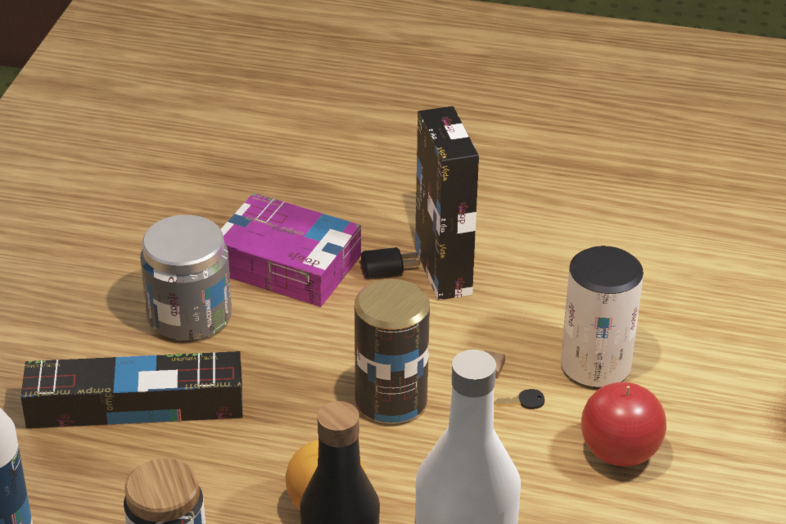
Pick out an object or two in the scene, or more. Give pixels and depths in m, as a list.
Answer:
- jar (186,277): 1.592 m
- can (601,315): 1.537 m

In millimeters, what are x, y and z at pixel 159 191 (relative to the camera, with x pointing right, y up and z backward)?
(-247, 75, -1827)

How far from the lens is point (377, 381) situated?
152.3 centimetres

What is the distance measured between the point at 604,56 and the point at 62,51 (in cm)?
64.0

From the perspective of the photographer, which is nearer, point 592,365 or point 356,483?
point 356,483

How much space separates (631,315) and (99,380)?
0.48 metres

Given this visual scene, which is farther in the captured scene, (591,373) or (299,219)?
(299,219)

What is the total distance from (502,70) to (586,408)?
0.62m

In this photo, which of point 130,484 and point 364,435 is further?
point 364,435

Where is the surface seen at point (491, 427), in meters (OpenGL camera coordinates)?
(0.069, -0.116, -1.206)

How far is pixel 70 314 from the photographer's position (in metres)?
1.67

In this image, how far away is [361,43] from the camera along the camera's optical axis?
2056 millimetres

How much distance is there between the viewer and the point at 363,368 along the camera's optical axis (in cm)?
152.6

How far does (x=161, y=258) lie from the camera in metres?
1.59

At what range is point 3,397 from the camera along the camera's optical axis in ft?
5.19

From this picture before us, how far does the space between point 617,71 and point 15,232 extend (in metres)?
0.72

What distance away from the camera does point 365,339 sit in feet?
4.93

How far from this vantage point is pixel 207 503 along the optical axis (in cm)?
148.3
